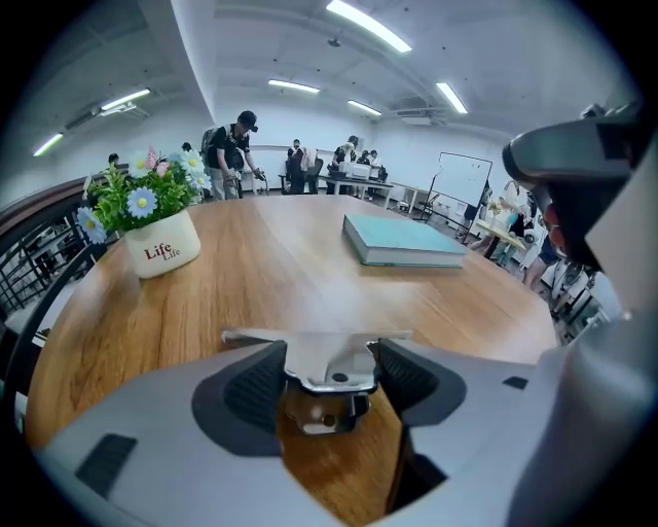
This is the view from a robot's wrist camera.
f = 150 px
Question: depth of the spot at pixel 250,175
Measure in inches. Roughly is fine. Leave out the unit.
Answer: 142

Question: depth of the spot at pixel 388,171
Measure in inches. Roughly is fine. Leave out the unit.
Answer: 173

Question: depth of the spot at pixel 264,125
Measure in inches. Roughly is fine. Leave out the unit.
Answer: 120

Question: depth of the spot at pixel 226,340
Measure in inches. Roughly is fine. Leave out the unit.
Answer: 4

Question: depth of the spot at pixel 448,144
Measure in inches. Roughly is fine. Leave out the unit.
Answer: 110

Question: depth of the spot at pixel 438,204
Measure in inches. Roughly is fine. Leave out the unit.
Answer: 133

